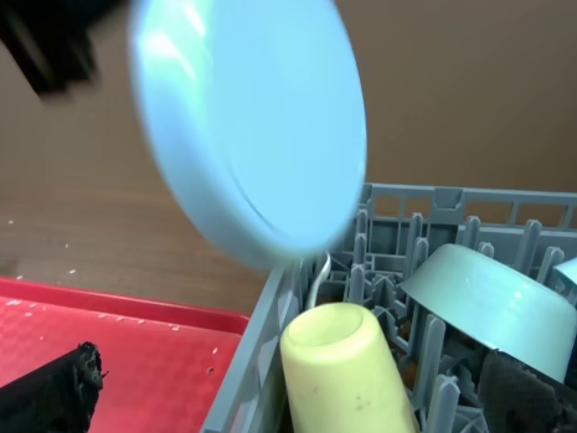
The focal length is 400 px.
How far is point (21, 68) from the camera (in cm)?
17.6
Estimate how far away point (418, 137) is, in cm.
57.5
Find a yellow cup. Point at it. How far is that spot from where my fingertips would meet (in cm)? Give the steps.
Where the fingertips would meet: at (288, 369), depth ~ 9.5 cm
Yellow cup: at (351, 411), depth ~ 20.6 cm
Forward = object depth - fingertip depth = 20.6 - 9.5 = 11.1 cm
Right of the fingertips ~ 3.2 cm
Down from the fingertips ~ 6.3 cm
Total distance = sqrt(forward**2 + right**2 + down**2) = sqrt(11.1**2 + 3.2**2 + 6.3**2) = 13.2 cm
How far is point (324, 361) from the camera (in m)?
0.205
